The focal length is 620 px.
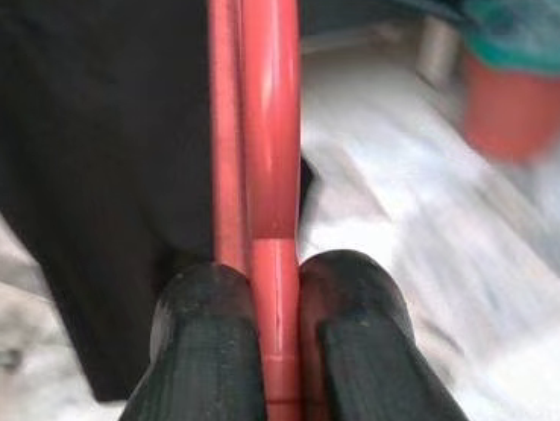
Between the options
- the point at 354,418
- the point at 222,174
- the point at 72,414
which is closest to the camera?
the point at 354,418

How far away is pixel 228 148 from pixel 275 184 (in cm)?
2.6

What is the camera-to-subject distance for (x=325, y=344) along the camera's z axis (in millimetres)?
70

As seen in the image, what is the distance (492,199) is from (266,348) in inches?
48.73

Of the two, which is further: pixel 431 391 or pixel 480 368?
pixel 480 368

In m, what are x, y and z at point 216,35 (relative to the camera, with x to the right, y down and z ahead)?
(-0.013, -0.034, 0.120)

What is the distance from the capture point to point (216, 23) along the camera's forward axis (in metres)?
0.121

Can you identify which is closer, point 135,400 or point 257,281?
point 135,400

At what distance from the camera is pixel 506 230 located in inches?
46.54

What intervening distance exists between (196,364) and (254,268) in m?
0.025

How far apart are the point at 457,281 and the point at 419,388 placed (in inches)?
42.08

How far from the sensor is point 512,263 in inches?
44.13

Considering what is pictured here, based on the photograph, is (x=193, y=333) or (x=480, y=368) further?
(x=480, y=368)

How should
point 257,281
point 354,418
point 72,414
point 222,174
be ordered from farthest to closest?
point 72,414, point 222,174, point 257,281, point 354,418

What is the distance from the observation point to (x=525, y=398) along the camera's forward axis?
923 millimetres

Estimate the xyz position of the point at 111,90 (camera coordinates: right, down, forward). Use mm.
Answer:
(-101, -72, 365)

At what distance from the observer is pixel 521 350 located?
986 mm

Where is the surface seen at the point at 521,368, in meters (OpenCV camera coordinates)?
(0.371, 0.245, 0.960)

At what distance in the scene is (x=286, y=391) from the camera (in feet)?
0.259

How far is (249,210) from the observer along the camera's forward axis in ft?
0.301

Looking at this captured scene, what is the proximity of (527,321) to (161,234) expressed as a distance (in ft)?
2.630

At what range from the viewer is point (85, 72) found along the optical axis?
36.6 cm

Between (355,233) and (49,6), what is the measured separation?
0.879 metres
